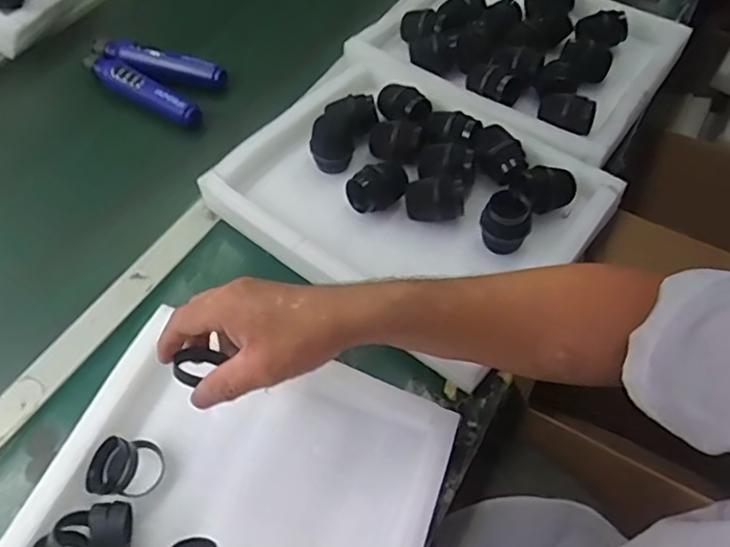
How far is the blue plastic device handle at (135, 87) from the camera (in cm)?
75.7
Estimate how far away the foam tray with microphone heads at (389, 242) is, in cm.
63.6
